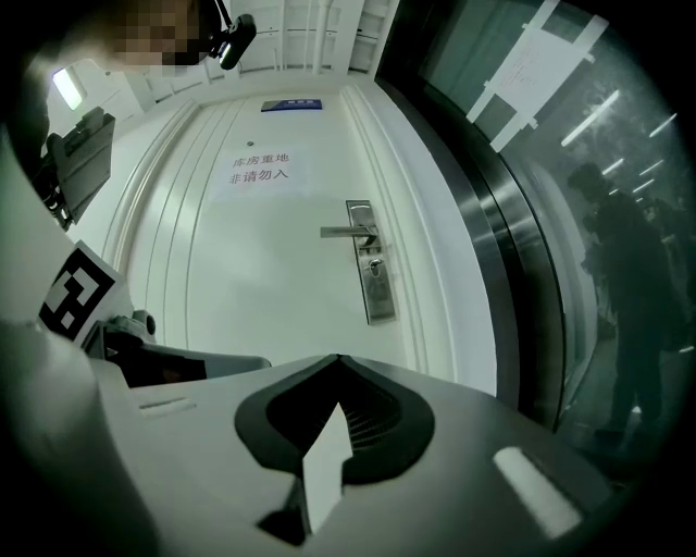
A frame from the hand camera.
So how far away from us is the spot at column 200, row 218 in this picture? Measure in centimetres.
36.1 cm

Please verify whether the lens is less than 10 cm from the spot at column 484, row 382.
no

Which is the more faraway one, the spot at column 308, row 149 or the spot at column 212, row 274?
the spot at column 308, row 149

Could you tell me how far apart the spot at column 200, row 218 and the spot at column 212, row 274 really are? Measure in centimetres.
18.4 cm

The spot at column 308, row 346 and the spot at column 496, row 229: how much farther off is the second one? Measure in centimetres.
8.5 cm

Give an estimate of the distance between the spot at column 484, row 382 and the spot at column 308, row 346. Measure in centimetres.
49.8 cm

